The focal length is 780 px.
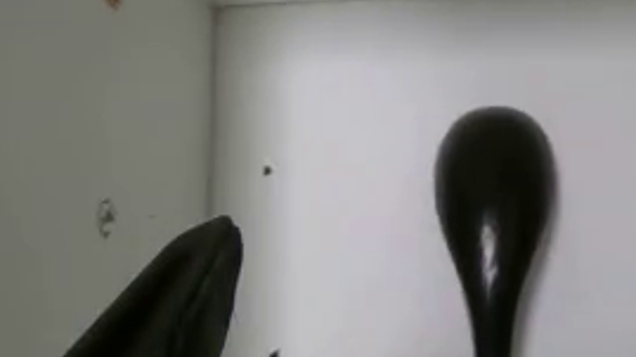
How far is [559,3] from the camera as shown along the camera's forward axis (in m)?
0.269

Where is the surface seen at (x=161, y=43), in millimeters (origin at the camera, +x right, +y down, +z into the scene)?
(-46, -41, 260)

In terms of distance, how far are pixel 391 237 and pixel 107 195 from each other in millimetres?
92

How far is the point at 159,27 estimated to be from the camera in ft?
0.850

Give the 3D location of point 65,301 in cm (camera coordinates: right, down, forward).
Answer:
(-5.9, 3.0, 19.8)

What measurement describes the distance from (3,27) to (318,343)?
0.437 ft

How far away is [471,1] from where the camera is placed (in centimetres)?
27.9

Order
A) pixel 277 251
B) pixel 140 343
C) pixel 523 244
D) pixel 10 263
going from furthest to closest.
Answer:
pixel 277 251 > pixel 523 244 > pixel 10 263 > pixel 140 343

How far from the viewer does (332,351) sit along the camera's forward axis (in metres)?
0.261

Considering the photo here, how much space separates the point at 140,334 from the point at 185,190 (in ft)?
0.562

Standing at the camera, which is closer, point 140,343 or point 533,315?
point 140,343

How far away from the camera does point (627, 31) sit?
258 mm

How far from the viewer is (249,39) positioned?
300mm

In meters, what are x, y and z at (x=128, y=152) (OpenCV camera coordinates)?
(-0.051, -0.006, 0.234)

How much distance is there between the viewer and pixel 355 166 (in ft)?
0.903

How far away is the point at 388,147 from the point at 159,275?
17.2cm

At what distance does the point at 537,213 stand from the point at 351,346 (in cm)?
7.8

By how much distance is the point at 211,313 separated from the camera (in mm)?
112

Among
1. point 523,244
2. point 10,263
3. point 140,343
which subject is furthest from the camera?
point 523,244

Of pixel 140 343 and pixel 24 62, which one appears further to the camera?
pixel 24 62

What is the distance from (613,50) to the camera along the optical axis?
25.8cm

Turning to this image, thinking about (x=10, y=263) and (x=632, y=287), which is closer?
(x=10, y=263)

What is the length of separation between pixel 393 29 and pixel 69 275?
0.471 ft
